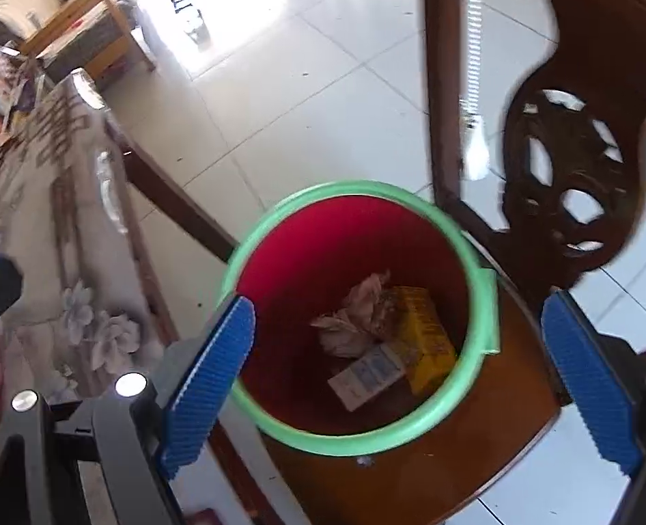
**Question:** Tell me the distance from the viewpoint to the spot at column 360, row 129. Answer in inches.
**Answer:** Roughly 51.1 inches from the viewpoint.

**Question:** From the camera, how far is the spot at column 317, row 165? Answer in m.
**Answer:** The camera is 1.293 meters from the spot at column 317, row 165.

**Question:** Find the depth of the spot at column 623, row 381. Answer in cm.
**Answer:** Estimated at 6.5 centimeters.

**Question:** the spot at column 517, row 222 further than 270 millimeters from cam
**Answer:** Yes.

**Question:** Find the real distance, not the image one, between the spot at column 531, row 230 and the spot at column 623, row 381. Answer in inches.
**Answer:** Straight line: 14.0 inches.

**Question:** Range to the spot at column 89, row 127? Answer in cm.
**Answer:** Roughly 50.7 centimeters from the viewpoint.

